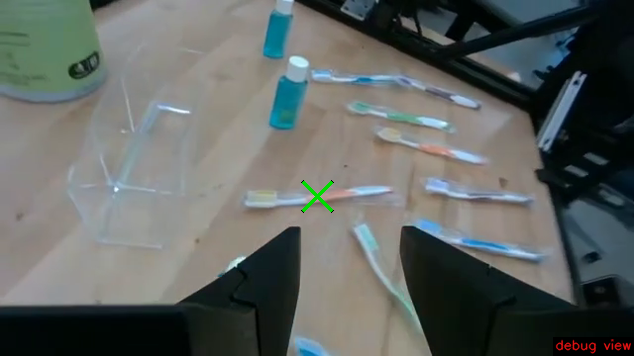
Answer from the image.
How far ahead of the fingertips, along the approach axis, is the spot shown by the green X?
23.2 cm

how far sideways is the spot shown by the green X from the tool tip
left: 1.3 cm

